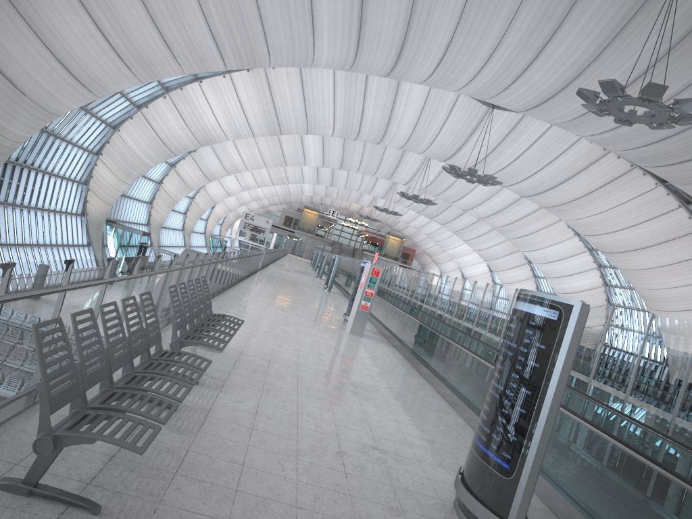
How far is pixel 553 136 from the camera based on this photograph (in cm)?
4032

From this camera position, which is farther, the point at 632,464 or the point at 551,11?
the point at 551,11

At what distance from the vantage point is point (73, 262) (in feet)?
14.8

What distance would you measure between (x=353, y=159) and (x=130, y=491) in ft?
195

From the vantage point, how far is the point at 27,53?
23.8 meters

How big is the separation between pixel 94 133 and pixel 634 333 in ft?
126

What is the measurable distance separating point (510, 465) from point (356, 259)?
43.0m

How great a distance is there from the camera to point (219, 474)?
4129mm

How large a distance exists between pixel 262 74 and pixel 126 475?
38.2 meters

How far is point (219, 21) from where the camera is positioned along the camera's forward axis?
81.1 feet

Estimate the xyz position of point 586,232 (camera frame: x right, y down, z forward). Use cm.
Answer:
(1963, -224, 4898)

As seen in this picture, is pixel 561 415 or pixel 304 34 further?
pixel 304 34

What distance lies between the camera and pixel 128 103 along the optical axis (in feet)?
126

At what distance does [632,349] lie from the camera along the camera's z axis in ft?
26.2

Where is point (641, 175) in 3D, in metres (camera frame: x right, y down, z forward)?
(19.99, -5.69, 40.51)

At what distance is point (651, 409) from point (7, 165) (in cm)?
3328

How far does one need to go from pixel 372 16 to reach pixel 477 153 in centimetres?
2177

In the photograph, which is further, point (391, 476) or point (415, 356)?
point (415, 356)

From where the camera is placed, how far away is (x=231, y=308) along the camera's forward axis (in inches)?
501

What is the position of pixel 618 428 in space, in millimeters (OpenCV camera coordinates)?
(3311, 2061, 7296)

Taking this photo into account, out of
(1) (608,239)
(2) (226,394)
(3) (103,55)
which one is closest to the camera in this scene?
(2) (226,394)

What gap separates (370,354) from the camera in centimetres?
1235

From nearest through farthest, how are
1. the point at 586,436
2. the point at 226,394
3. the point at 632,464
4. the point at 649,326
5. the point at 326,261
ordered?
the point at 632,464 < the point at 586,436 < the point at 226,394 < the point at 649,326 < the point at 326,261
